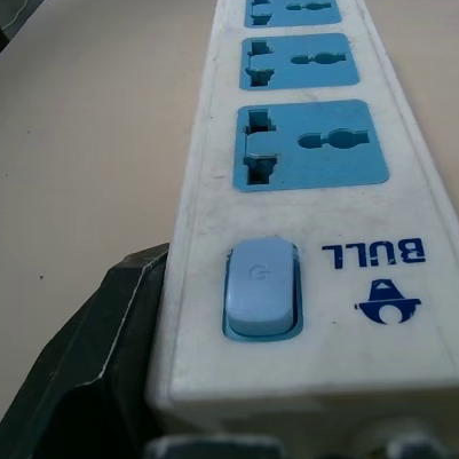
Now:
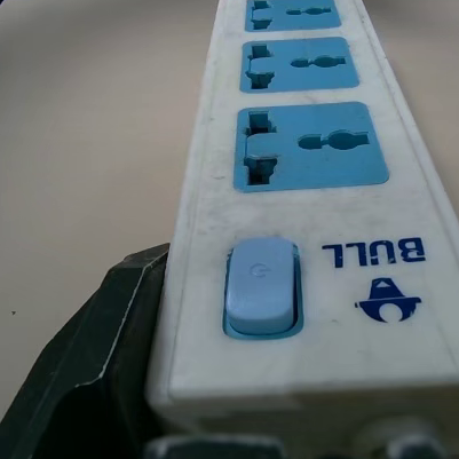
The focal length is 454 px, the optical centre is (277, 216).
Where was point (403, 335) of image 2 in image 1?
[403, 337]
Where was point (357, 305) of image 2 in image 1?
[357, 306]
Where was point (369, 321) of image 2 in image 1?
[368, 322]
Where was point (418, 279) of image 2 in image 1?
[418, 281]
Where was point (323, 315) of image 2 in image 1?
[320, 312]
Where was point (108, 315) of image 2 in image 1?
on the gripper
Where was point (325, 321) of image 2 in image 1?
[322, 318]
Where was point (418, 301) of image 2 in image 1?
[418, 303]
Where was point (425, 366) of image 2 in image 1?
[418, 370]
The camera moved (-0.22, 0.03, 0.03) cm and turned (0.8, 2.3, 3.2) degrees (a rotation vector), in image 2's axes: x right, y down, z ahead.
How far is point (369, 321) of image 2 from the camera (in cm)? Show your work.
Same point in image 1: (368, 322)
Lens distortion: small
With the camera's turn undone = (368, 322) rotated by (-0.8, -2.3, -3.2) degrees = (355, 323)
Shift in x = 355 - 369 = -14 px
Pixels from centre = 355 - 277 = 78 px
Depth = (focal length · move right - pixels from centre · move ahead) / shift = (454 · (-0.22) - 78 · 0.03) / (-14) = (-99.88 - 2.34) / (-14) = -102.22 / (-14) = 7.3 cm
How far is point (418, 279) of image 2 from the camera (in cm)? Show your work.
Same point in image 1: (418, 281)
Lens distortion: small
With the camera's turn undone = (418, 281) rotated by (-0.8, -2.3, -3.2) degrees = (402, 279)
Shift in x = 402 - 418 = -16 px
Pixels from centre = 402 - 277 = 125 px
Depth = (focal length · move right - pixels from centre · move ahead) / shift = (454 · (-0.22) - 125 · 0.03) / (-16) = (-99.88 - 3.75) / (-16) = -103.63 / (-16) = 6.5 cm
